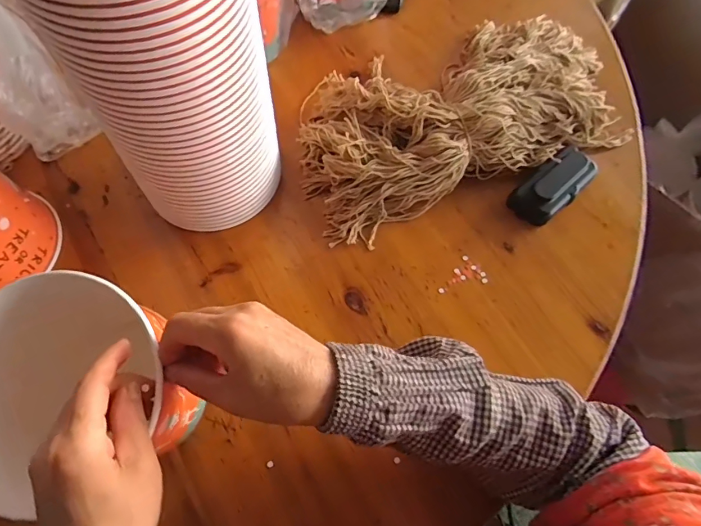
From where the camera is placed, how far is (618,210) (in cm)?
52.4

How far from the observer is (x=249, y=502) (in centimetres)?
37.5

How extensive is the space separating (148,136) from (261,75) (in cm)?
12.1

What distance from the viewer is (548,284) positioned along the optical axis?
47.8cm

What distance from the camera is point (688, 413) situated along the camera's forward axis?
2.323ft

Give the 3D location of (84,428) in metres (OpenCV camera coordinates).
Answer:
(-0.139, 0.086, 0.207)

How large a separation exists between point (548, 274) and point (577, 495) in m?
0.238

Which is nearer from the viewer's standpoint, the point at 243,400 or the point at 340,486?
the point at 243,400

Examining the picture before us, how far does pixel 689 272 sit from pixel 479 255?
1.161 feet

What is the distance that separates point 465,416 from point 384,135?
1.052ft

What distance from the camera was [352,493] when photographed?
1.257 ft

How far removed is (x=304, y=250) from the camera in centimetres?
48.1

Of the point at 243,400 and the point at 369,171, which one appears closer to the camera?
the point at 243,400

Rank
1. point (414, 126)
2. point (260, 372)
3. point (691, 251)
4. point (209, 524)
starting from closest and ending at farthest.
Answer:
point (260, 372) → point (209, 524) → point (414, 126) → point (691, 251)

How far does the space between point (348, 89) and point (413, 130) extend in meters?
0.088

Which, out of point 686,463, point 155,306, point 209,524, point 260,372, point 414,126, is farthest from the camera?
point 686,463

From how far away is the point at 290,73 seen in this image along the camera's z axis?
60.1cm

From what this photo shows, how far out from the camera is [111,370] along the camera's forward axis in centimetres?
24.3

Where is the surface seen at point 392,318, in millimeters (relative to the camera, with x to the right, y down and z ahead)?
(41, 58, 454)

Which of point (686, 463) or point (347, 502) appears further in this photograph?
point (686, 463)

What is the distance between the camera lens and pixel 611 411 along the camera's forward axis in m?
0.351

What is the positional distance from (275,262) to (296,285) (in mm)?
37

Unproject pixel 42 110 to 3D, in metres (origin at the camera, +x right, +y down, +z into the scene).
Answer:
(-0.372, -0.183, 0.491)
